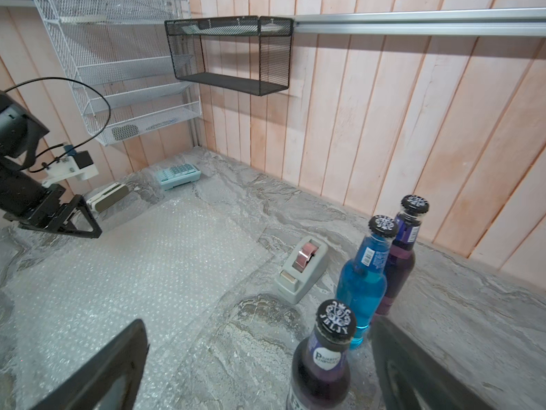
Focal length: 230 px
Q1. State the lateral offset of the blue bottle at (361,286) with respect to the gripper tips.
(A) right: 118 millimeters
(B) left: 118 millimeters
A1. A

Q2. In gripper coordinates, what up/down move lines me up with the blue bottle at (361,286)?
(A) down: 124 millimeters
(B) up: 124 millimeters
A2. A

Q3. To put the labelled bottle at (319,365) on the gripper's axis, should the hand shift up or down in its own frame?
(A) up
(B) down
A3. B

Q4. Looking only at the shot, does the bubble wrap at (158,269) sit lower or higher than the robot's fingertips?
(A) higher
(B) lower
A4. A

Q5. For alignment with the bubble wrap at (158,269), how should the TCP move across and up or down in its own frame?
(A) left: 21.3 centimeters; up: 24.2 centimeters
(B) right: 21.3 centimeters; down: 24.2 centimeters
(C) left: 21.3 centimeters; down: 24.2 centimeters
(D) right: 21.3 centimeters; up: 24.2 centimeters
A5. C

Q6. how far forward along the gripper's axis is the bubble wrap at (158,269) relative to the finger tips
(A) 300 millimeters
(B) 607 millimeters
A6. A

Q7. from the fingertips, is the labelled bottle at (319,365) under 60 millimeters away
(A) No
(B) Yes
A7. A

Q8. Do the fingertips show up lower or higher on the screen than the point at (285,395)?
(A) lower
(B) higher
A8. B

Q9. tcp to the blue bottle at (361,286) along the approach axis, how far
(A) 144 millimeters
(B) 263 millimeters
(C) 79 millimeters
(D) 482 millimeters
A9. A

